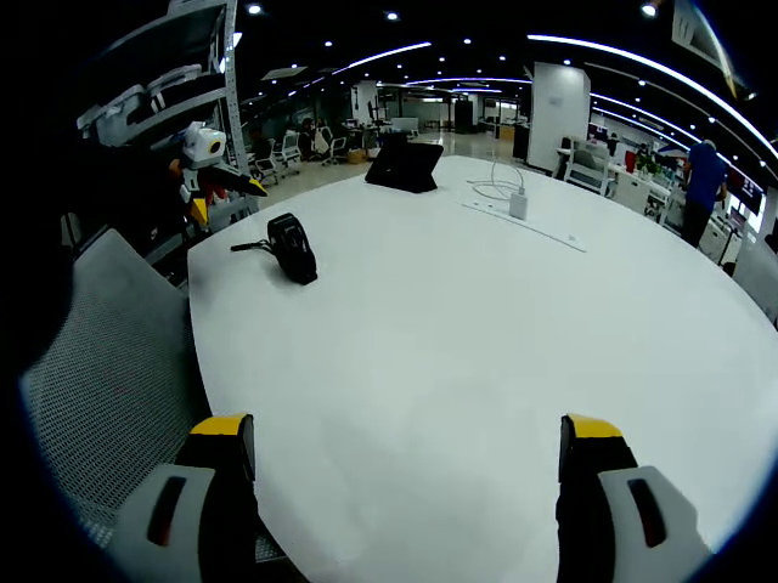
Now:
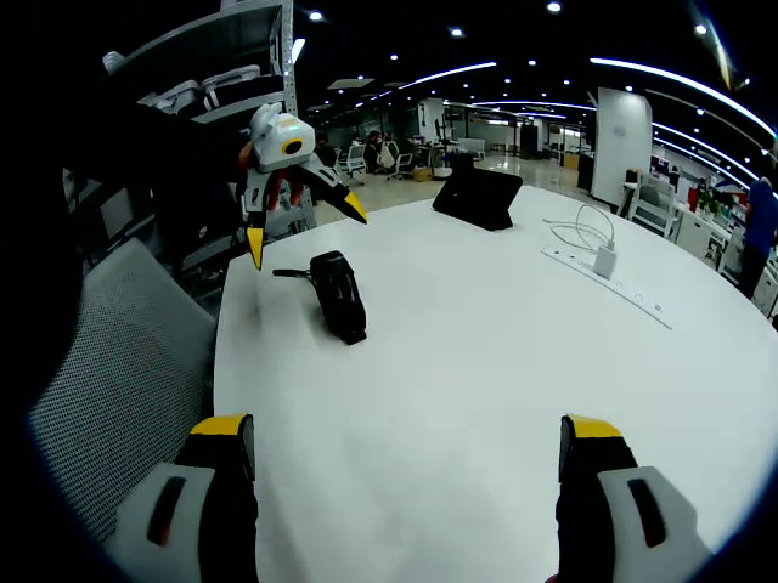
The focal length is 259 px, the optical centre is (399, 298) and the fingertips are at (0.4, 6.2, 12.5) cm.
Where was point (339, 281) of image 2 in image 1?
[293, 233]
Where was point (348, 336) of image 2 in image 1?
[303, 279]
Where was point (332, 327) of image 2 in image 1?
[288, 274]
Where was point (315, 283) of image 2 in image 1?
[271, 243]
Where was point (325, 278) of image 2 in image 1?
[280, 235]
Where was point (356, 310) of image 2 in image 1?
[308, 257]
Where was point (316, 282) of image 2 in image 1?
[272, 241]
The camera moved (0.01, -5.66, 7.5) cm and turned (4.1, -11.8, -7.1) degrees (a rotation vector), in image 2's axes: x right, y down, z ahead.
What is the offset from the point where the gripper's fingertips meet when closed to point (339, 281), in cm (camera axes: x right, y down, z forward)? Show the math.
Same point in image 1: (293, 233)
Lens distortion: too large to triangulate
Estimated depth ≈ 27.4 cm
Right of the camera ≈ -6.5 cm
Down from the camera ≈ -1.9 cm
From the fingertips = (right, down, depth) - fingertips = (-6.5, -1.9, 27.4) - (0.4, 6.2, 12.5) = (-6.9, -8.1, 14.9) cm
Between the fingers? no
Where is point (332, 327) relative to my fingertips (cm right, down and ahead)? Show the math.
Same point in image 1: (288, 274)
Lens distortion: too large to triangulate
Estimated depth ≈ 29.8 cm
Right of the camera ≈ -7.9 cm
Down from the camera ≈ 3.4 cm
From the fingertips = (right, down, depth) - fingertips = (-7.9, 3.4, 29.8) - (0.4, 6.2, 12.5) = (-8.3, -2.8, 17.3) cm
Between the fingers? no
